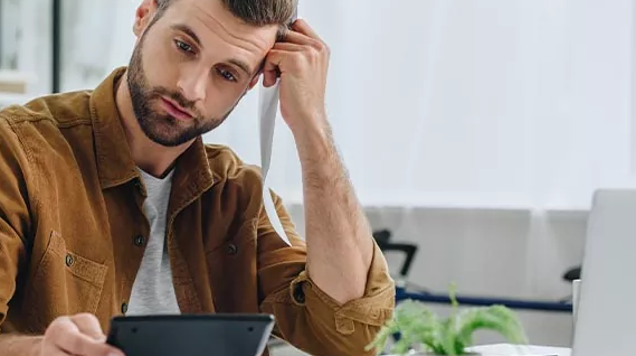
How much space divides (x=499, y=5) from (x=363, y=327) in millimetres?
2116

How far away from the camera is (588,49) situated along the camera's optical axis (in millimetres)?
3484

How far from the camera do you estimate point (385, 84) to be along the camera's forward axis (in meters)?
3.97

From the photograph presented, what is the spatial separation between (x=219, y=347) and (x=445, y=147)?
2678 millimetres

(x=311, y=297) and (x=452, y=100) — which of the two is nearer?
(x=311, y=297)

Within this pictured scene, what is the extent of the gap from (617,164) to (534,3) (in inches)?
21.8

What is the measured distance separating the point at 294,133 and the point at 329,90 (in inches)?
86.8

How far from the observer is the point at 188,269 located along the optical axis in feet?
6.08

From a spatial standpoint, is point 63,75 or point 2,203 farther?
point 63,75

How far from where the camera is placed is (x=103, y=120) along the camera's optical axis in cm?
179

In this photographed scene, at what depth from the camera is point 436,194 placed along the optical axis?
3.85 meters

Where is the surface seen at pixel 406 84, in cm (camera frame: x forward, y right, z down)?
(392, 28, -30)

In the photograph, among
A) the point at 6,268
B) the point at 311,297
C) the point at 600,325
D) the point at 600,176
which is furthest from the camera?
the point at 600,176

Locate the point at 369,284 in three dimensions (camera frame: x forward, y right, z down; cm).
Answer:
(185, 8, 16)

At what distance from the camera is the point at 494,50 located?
372 centimetres

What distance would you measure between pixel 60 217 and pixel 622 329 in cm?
81

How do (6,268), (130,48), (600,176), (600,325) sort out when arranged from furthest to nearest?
(130,48) > (600,176) > (6,268) > (600,325)

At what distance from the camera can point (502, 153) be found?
3.69 meters

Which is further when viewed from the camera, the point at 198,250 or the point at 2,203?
the point at 198,250

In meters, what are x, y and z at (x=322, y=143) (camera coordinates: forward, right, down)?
(1.88, 0.01, -0.05)

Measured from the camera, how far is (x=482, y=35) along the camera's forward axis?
3747mm

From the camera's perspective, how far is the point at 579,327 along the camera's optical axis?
1.15 metres

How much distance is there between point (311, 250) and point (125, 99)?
36 centimetres
